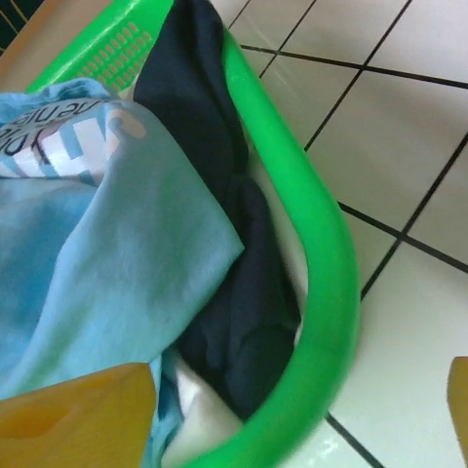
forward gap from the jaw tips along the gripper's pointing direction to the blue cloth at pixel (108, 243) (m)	0.052
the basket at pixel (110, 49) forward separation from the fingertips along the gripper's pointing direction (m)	0.300
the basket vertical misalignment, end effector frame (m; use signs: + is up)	0.071
